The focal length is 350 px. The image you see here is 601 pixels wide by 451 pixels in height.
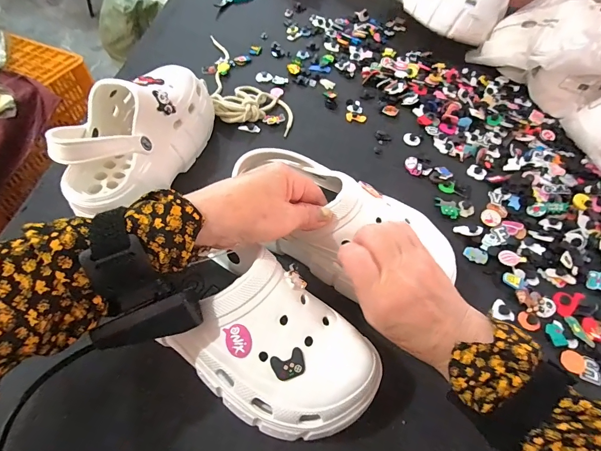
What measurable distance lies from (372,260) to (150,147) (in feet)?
0.968

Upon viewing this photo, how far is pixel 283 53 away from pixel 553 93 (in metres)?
0.475

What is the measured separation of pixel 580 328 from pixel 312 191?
1.087 ft

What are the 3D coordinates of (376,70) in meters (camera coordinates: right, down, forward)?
(0.141, -0.286, 0.645)

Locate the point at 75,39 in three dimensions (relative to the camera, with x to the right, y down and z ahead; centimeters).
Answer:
(-140.7, -116.2, 222.4)

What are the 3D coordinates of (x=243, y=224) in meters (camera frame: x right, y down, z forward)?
(-0.039, 0.000, 0.242)

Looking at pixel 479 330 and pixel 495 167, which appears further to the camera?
pixel 495 167

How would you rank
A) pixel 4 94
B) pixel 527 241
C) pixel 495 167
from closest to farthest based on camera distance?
pixel 527 241, pixel 495 167, pixel 4 94

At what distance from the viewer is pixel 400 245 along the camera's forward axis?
0.862ft

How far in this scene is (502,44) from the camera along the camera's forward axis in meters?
0.613

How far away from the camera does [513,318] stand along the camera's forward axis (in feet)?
1.235

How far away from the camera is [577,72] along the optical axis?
0.510 metres

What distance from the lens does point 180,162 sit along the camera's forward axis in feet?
1.513

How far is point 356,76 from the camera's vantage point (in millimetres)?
637

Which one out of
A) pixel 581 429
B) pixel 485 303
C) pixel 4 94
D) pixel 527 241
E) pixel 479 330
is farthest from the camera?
pixel 4 94

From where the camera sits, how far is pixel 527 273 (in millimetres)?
408

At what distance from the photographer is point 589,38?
18.77 inches

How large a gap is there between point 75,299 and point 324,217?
0.187 m

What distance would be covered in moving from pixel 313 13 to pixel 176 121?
499 mm

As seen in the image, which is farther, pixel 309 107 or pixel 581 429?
pixel 309 107

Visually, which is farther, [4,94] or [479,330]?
[4,94]

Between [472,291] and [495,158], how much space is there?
242 mm

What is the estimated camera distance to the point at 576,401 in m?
0.216
